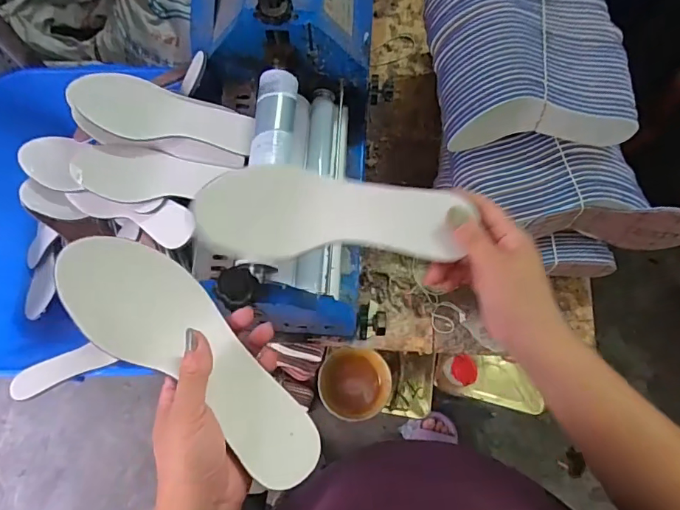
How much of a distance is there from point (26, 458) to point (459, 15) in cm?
153.2

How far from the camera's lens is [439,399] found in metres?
1.362

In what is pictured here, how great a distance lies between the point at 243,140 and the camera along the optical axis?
0.630 m

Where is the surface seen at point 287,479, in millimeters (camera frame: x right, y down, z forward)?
(-37, 156, 321)

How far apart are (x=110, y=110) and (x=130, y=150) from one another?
71 millimetres

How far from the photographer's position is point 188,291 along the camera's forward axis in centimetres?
36.5

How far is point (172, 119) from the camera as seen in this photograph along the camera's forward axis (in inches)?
23.59

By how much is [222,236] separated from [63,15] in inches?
52.95

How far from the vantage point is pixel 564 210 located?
1.964ft

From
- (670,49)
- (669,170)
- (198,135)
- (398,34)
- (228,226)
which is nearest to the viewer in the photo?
(228,226)

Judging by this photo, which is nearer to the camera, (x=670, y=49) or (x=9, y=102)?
(x=9, y=102)

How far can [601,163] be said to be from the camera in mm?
610

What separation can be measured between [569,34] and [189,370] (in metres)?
0.608

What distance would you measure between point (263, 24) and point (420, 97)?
1.130ft

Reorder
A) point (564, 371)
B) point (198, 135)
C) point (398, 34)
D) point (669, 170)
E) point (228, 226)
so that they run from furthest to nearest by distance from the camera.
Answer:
point (669, 170) → point (398, 34) → point (198, 135) → point (228, 226) → point (564, 371)

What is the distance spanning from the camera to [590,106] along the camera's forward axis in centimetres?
58.0

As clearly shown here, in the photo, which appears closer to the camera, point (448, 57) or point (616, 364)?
point (448, 57)

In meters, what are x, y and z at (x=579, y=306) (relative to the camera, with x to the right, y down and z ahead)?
(0.357, 0.076, 0.691)

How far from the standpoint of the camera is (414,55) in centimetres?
84.0

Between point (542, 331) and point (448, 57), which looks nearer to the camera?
point (542, 331)

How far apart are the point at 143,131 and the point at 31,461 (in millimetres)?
1198

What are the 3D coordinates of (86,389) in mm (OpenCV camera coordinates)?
(-740, 393, 1353)

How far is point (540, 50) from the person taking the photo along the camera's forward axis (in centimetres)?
58.5
